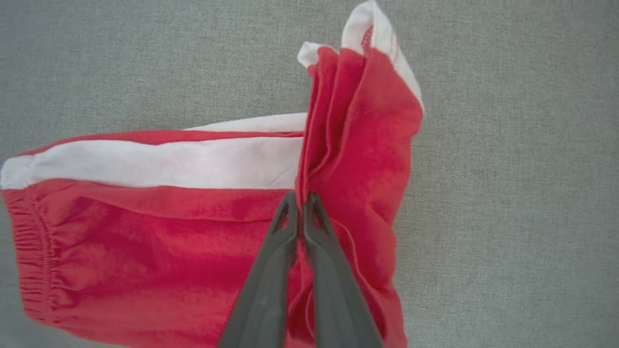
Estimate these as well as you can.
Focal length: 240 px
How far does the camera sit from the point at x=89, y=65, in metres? Roughly 0.167 m
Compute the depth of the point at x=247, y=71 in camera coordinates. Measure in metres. Roughly 0.162 m
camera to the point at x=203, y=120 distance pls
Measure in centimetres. Roughly 16.0 cm
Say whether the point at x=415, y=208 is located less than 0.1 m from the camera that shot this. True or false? False
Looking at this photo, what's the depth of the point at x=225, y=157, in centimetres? Roughly 15.0 cm
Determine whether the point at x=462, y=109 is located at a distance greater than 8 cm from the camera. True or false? True
